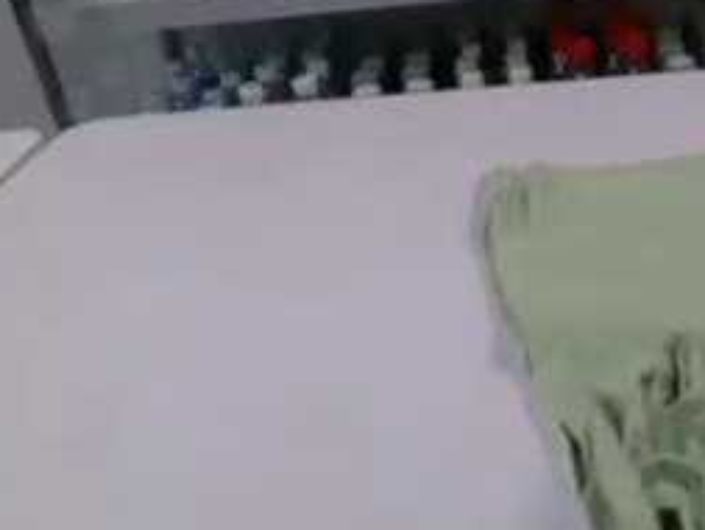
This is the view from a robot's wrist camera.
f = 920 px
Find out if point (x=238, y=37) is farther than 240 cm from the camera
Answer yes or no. no
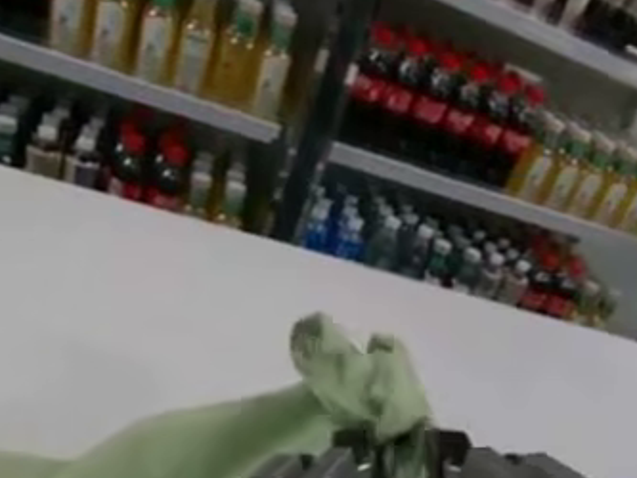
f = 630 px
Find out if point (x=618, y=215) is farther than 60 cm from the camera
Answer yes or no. yes
